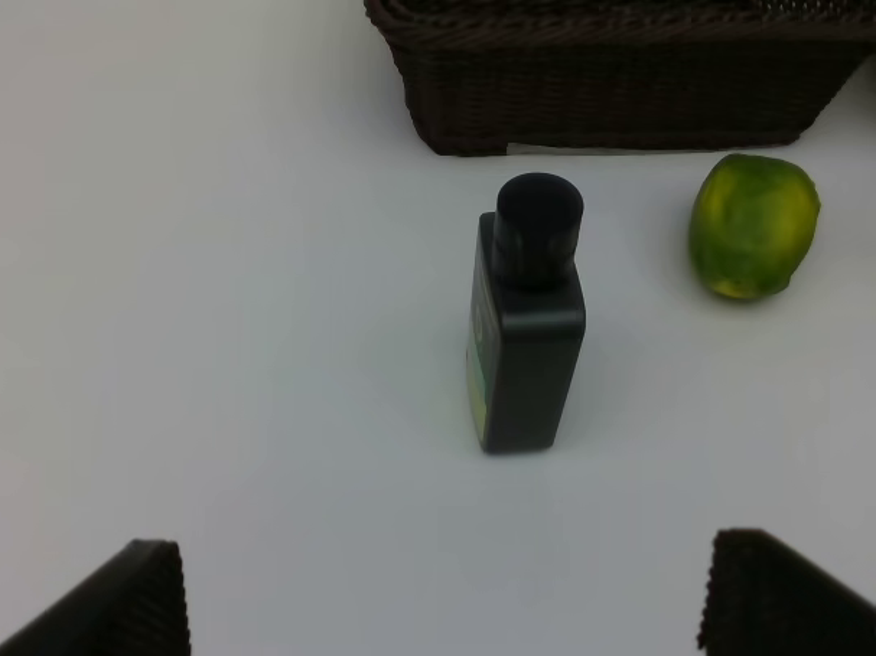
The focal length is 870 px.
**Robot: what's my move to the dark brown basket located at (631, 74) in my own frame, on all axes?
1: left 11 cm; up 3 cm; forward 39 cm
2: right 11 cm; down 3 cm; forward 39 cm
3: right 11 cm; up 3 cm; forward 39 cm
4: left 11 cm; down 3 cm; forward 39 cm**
3

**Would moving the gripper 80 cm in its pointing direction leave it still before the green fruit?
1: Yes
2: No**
2

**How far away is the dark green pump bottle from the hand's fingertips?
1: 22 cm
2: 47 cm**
1

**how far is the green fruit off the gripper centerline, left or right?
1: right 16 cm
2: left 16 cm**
1

